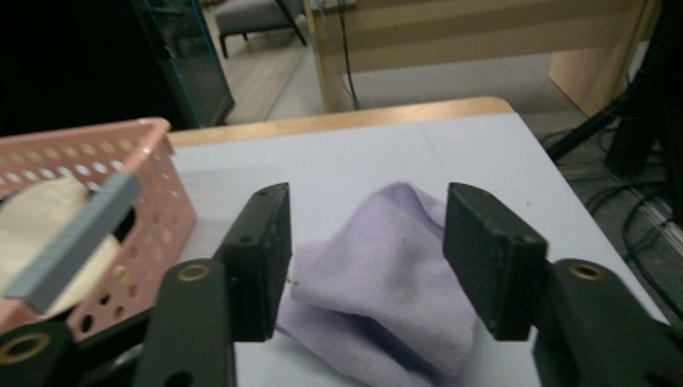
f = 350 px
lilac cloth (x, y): column 387, row 273
